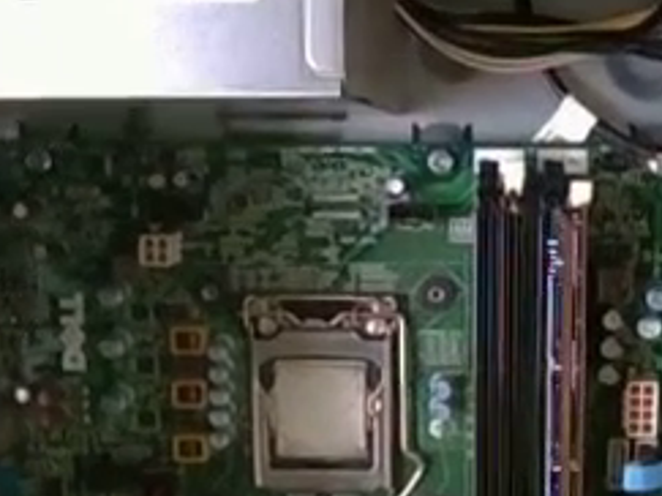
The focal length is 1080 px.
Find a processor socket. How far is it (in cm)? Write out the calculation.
Pixel: (328, 350)
Endpoints: (322, 295), (322, 494)
Size in the image = 494 - 295 = 199 px
Actual size: about 6.7 cm
Distance from the camera = focal length * actual size / size in the image = 1080 * 6.7 / 199 = 36.4 cm
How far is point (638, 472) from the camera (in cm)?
34.0
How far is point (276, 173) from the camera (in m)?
0.352
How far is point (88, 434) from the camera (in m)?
0.363
